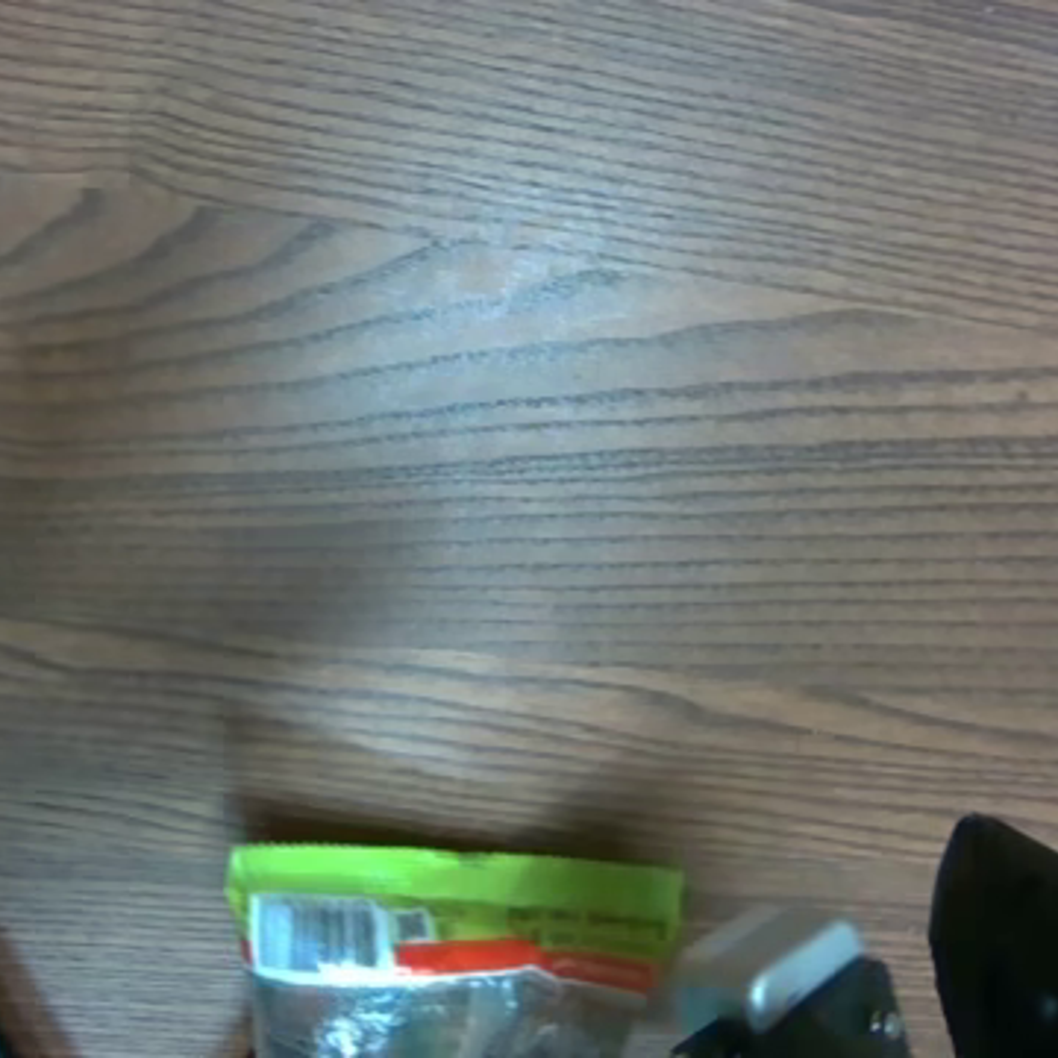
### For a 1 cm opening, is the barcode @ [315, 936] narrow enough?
no

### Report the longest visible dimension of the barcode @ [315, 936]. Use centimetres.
4.0 cm

